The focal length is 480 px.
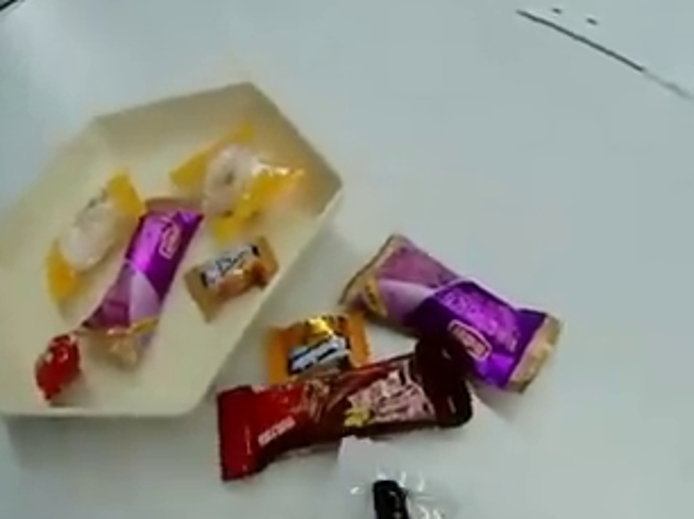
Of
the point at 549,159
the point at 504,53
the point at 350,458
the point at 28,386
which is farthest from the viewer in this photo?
the point at 504,53

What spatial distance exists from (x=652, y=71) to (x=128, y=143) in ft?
1.275

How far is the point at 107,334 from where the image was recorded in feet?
0.646

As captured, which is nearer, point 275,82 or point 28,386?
point 28,386

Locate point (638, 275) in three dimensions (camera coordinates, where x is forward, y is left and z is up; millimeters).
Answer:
(201, -139, -3)

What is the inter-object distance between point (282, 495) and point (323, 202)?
12.7cm

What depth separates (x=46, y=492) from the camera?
172 mm

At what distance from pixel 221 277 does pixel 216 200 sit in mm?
44

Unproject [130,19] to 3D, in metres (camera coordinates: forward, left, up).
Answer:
(0.482, 0.259, 0.297)

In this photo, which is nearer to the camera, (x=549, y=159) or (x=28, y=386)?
(x=28, y=386)

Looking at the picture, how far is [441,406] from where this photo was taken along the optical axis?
0.542ft

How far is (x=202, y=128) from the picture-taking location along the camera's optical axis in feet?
0.922

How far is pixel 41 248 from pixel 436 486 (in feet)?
0.844

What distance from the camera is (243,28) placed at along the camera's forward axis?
1.305ft

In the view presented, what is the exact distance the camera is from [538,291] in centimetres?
20.2

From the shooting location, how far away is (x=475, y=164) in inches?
9.98

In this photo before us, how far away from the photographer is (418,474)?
6.32 inches

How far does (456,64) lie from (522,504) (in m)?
0.286

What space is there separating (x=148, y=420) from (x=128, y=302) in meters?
0.053

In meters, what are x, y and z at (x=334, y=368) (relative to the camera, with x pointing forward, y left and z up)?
(0.184, 0.005, -0.042)

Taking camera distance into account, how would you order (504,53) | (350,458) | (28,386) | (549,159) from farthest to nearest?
(504,53)
(549,159)
(28,386)
(350,458)

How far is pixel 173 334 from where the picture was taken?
0.206 metres
